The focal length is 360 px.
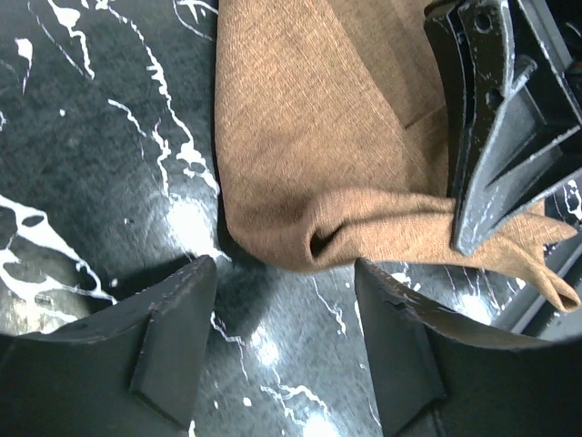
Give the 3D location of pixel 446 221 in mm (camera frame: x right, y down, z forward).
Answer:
(81, 0, 187)

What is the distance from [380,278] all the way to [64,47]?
152 mm

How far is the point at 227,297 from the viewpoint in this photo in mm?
167

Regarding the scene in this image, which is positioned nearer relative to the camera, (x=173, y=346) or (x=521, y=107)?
(x=173, y=346)

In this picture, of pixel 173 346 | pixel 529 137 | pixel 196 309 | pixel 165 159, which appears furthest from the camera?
pixel 529 137

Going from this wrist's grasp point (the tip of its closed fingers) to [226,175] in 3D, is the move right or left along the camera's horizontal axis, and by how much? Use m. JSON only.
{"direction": "left", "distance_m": 0.028}

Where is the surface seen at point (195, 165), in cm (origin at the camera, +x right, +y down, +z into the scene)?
(-4.4, -2.6, 16.2)

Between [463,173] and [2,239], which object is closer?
[2,239]

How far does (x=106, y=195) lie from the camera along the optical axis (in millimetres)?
145

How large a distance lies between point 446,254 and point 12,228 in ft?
0.652

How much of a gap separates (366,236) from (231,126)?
0.080 metres

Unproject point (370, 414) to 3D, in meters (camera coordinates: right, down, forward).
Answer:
(0.045, 0.111, 0.202)

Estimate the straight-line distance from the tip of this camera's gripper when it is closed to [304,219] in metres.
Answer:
0.021

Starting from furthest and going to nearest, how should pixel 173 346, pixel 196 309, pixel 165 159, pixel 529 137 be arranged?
pixel 529 137 > pixel 165 159 > pixel 196 309 > pixel 173 346

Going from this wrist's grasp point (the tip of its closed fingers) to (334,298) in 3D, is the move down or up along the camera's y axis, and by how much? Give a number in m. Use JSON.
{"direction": "down", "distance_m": 0.022}

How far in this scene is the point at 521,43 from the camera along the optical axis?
0.149 metres

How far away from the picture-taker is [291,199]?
17.5 cm

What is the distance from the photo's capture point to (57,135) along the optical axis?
0.453 feet

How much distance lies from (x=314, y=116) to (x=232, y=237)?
2.98 inches

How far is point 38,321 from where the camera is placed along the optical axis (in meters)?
0.133

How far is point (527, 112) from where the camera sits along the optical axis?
0.560ft

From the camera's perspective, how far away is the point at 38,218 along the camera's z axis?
0.440ft

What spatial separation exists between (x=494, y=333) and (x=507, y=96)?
0.121 metres

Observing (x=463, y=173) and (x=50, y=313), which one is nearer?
(x=50, y=313)

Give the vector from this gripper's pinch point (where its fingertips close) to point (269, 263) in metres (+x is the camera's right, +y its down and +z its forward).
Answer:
(-0.009, 0.000, 0.015)

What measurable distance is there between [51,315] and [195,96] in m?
0.109

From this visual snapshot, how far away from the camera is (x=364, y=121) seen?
0.650ft
